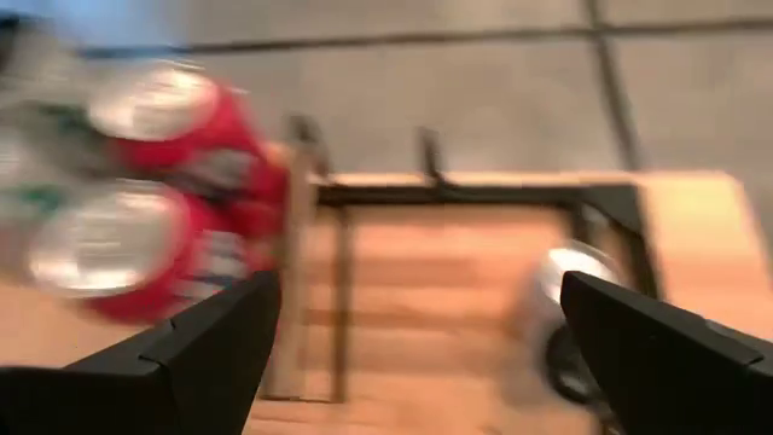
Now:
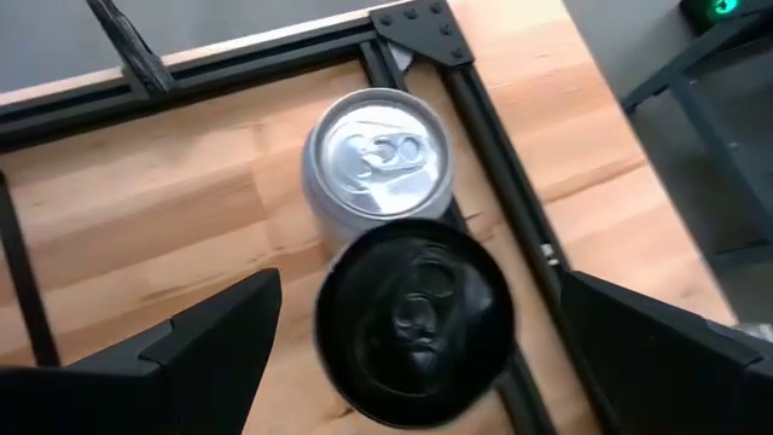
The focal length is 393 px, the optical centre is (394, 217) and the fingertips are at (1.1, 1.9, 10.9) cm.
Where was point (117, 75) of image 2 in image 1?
[420, 181]
